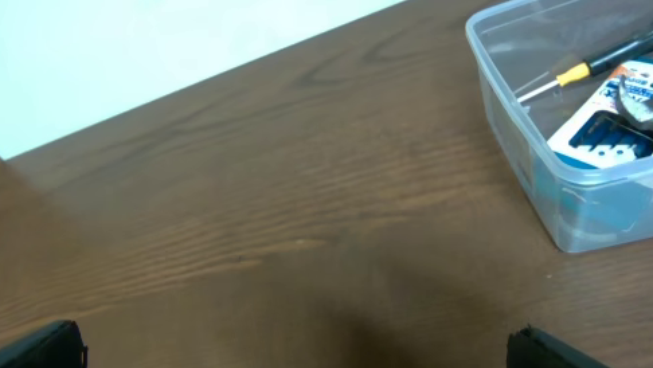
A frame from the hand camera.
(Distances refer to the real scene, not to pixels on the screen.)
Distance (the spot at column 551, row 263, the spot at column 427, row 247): 0.086 m
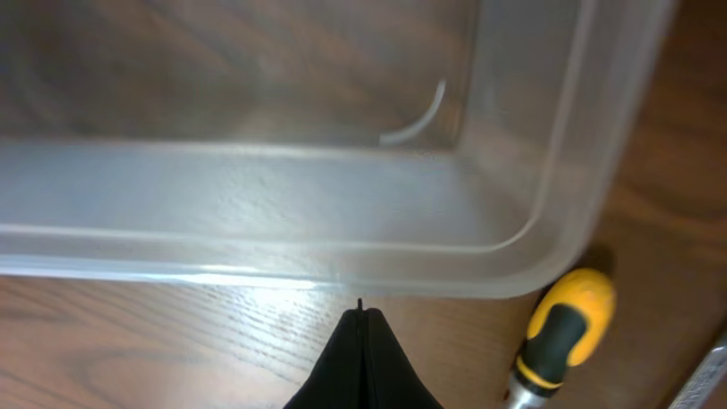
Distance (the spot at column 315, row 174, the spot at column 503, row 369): 0.169 m
